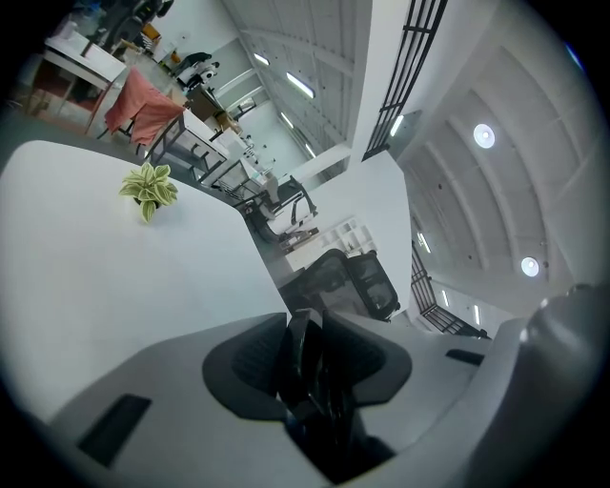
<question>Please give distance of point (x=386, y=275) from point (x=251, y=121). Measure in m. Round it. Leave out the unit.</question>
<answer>8.4</answer>
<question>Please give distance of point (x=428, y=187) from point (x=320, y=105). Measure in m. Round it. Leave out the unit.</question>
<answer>5.4</answer>
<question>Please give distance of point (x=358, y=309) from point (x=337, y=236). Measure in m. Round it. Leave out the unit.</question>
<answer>2.8</answer>
